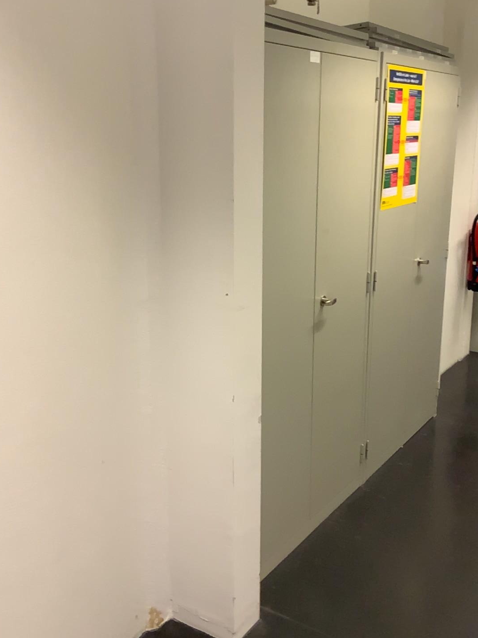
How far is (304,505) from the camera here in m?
2.88

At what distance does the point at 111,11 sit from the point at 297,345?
1.33m

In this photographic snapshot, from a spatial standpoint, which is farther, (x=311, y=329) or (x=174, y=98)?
(x=311, y=329)

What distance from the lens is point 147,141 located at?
1997 millimetres

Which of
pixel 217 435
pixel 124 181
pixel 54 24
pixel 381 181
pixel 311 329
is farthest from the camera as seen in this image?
pixel 381 181

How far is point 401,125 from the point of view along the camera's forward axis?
124 inches

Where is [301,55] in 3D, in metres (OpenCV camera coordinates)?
(0.21, -0.89, 2.37)

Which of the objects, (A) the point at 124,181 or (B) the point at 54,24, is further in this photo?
(A) the point at 124,181

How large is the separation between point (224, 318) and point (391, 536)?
1.37 meters

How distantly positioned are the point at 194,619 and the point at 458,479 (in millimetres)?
1533

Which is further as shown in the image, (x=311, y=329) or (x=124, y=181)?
(x=311, y=329)

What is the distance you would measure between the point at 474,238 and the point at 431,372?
4.45ft

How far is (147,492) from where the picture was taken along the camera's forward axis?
2318 mm

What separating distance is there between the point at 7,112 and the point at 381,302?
204 centimetres

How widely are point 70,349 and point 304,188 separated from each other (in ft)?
3.44

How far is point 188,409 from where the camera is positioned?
7.19 feet

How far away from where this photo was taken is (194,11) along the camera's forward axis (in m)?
1.86

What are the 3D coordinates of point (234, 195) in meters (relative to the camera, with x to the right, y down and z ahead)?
(-0.01, -0.35, 1.97)

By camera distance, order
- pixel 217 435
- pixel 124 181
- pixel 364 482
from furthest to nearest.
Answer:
pixel 364 482
pixel 217 435
pixel 124 181

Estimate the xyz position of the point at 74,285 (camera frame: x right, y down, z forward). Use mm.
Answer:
(-436, -89, 1887)

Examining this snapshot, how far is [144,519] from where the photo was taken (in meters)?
2.32

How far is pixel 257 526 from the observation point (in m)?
2.52

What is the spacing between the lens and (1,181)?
163 centimetres
